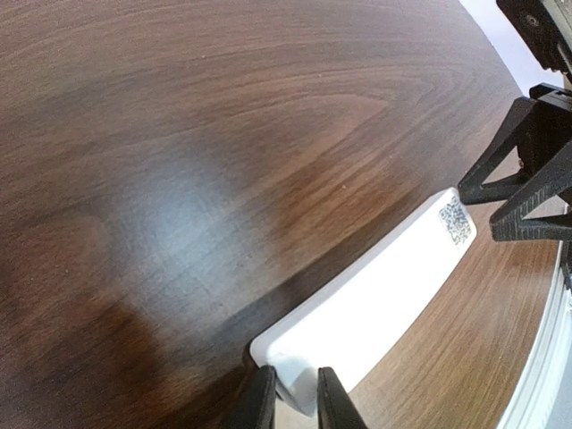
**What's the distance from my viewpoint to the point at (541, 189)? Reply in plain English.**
The point at (541, 189) sits about 10.8 centimetres away.

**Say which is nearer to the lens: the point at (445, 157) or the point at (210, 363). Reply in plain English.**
The point at (210, 363) is the nearer one.

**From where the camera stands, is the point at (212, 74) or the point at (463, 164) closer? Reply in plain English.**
The point at (212, 74), I think.

